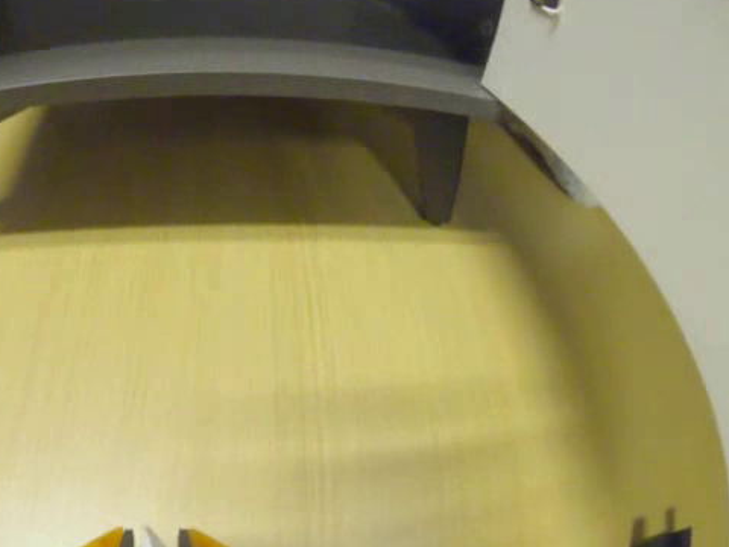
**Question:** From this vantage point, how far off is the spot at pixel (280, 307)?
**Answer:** 25.4 cm

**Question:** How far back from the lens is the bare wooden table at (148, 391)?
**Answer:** 20.1 cm

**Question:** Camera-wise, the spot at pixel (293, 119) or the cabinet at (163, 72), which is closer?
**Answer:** The cabinet at (163, 72)

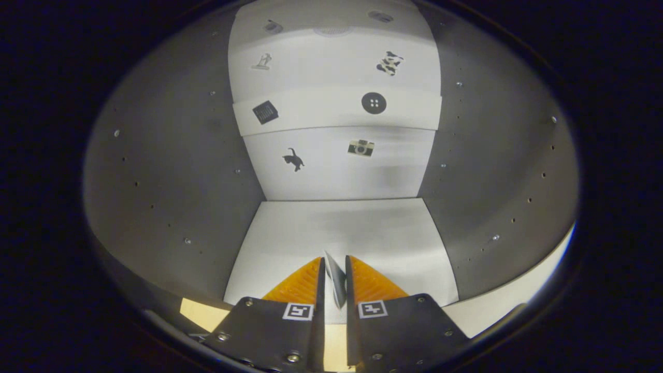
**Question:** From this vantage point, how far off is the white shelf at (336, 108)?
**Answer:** 22.7 cm

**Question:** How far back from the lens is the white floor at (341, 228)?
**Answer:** 26.9 cm

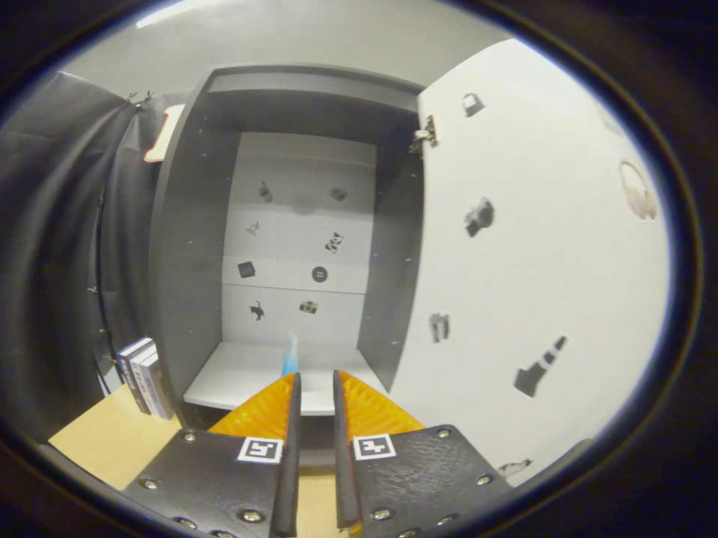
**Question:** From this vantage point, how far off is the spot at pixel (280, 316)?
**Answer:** 54.5 cm

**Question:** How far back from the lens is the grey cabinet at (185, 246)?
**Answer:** 28.2 cm

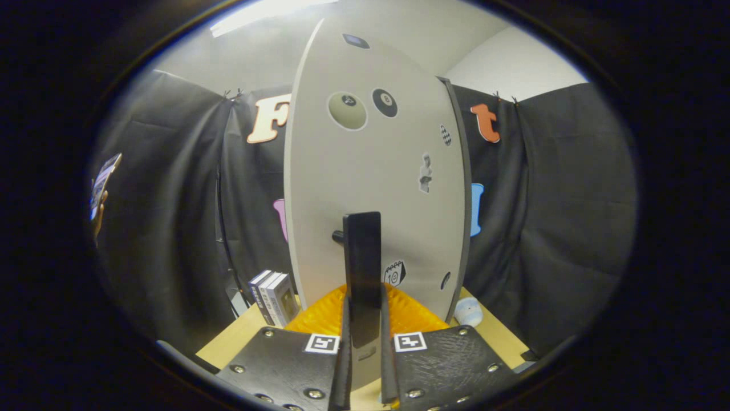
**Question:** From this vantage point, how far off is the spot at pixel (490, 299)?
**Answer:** 101.2 cm

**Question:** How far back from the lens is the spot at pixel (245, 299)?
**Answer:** 77.8 cm

